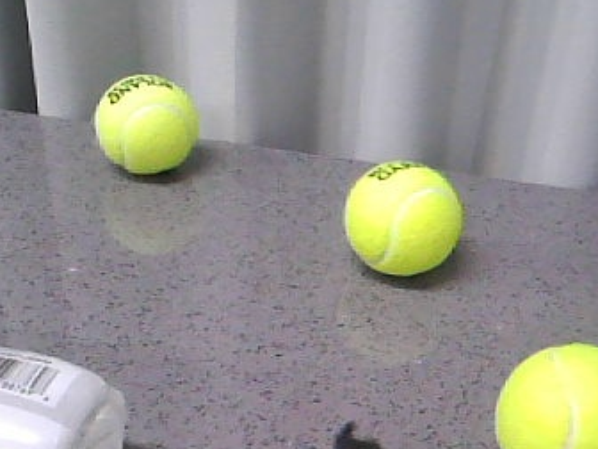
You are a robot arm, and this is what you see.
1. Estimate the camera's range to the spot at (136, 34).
It's 27.2 in away.
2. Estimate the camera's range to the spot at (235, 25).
It's 24.5 in away.
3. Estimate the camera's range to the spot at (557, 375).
It's 13.7 in away.
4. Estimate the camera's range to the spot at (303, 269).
It's 20.3 in away.
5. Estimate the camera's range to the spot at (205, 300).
It's 19.1 in away.
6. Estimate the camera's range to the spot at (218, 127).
It's 26.5 in away.
